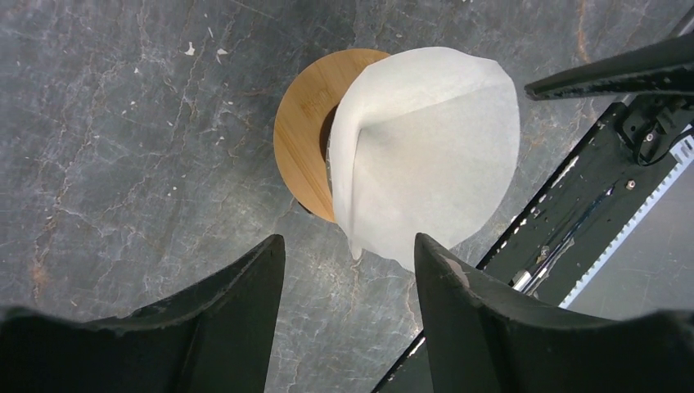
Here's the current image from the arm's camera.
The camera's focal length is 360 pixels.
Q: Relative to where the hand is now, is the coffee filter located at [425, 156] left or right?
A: Right.
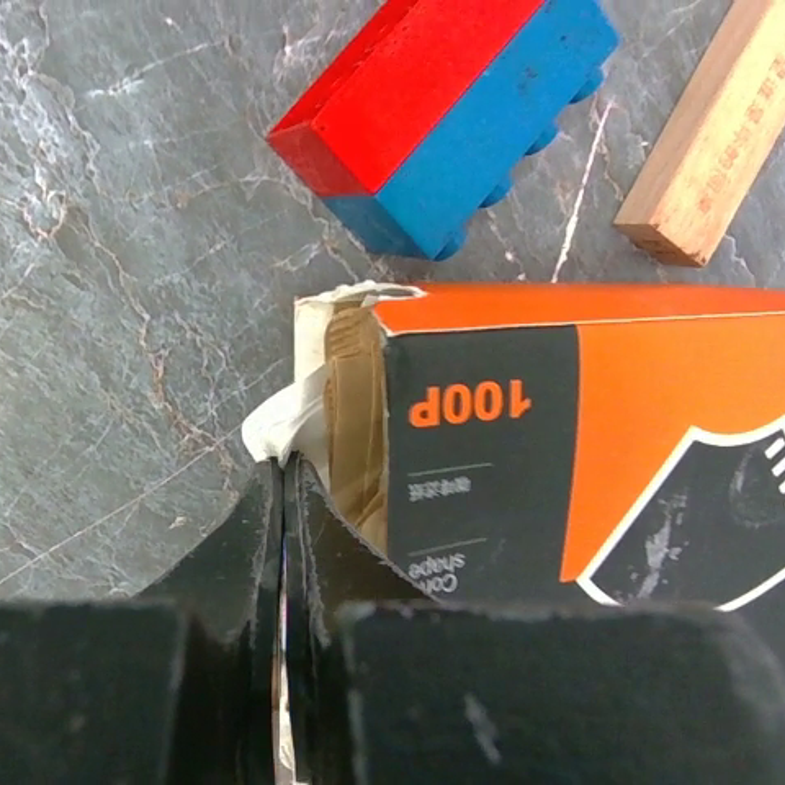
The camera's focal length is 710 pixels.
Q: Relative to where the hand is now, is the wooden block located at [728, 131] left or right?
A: Right.
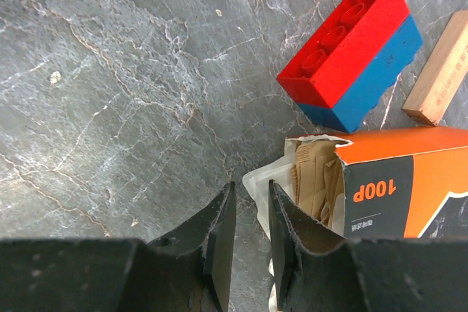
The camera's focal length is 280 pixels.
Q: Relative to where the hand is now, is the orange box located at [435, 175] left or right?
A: Right.
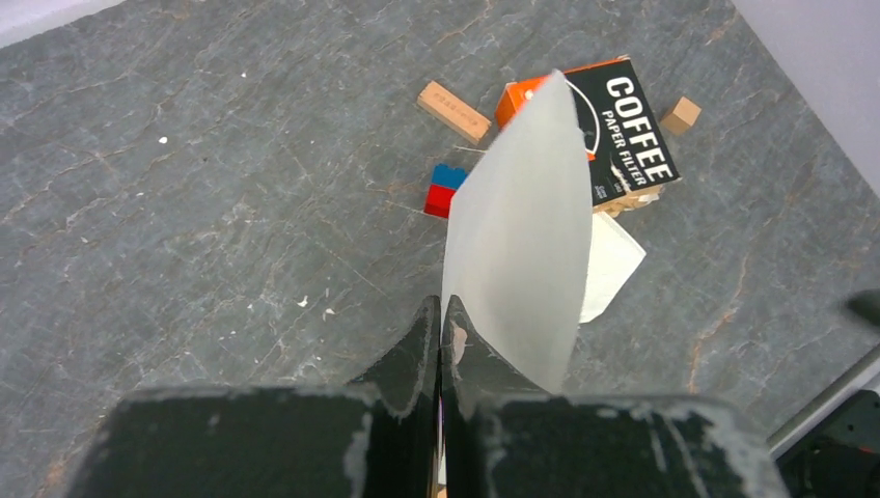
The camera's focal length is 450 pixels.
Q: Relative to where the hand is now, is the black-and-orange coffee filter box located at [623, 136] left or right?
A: Right.
